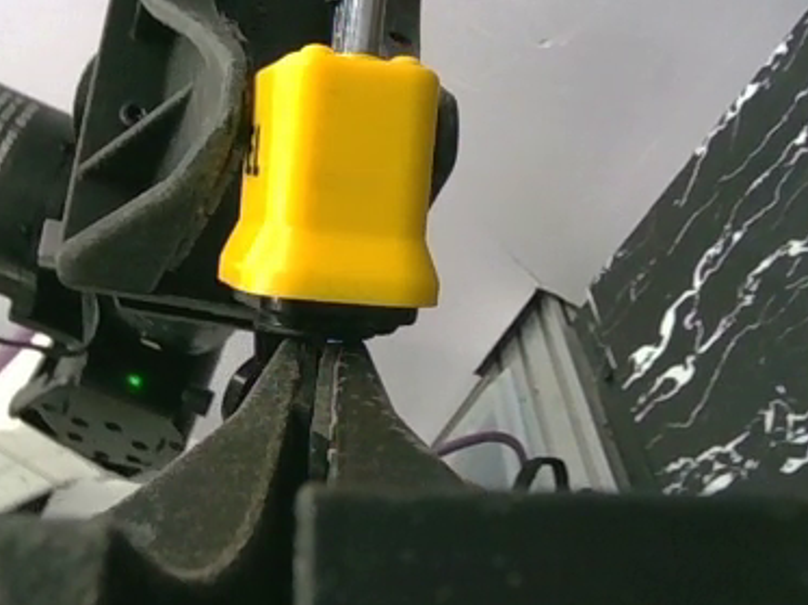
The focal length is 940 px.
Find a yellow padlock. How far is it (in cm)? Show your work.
Pixel: (326, 243)
Edges: (326, 301), (348, 55)
Apparent size = √((348 − 326)² + (301 − 55)²) = 247 px
True size ≈ 3.3 cm
Depth = focal length × true size ÷ apparent size = 940 × 3.3 ÷ 247 = 12.6 cm
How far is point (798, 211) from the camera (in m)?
0.53
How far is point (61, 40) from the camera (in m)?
0.67
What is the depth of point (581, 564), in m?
0.03
